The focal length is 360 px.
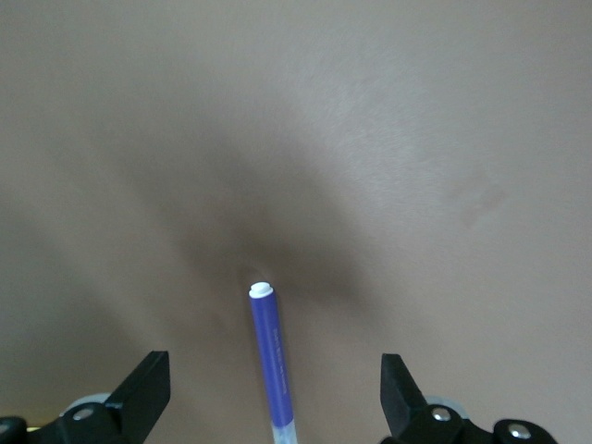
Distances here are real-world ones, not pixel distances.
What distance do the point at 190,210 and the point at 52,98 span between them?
10.4 centimetres

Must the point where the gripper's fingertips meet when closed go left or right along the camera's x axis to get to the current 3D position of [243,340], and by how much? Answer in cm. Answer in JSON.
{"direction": "left", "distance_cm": 2.6}

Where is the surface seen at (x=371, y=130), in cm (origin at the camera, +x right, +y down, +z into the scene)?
(4.1, -5.4, 20.4)

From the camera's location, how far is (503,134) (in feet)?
0.656

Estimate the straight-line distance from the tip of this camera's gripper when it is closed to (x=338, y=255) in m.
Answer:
0.078

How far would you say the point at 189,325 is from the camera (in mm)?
234

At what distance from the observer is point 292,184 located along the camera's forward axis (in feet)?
0.697

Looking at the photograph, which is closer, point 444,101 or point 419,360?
point 444,101

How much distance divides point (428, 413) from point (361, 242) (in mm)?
120

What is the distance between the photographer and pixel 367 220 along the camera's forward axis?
21.4 cm

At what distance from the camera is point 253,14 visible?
19.6 centimetres

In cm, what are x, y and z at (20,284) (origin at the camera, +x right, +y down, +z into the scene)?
(-18.4, 3.9, 23.5)

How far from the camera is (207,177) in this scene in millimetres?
214

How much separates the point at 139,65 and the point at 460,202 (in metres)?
0.202

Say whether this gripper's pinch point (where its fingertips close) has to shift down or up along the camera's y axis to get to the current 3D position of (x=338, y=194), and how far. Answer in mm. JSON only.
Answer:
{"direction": "up", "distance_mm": 81}

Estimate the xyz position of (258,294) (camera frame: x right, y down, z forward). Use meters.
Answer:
(-0.025, 0.042, 0.221)

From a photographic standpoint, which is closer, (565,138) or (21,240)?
(565,138)

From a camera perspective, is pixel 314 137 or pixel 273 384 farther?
pixel 273 384

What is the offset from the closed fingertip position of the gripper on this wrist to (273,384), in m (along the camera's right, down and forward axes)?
(-0.006, 0.041, 0.069)

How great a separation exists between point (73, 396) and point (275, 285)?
0.547 feet

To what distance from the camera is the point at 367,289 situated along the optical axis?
0.728 ft

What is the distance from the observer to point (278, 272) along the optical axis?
22.3 centimetres

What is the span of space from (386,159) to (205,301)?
0.142m

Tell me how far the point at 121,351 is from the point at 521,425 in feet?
0.762

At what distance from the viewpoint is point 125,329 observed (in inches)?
9.33
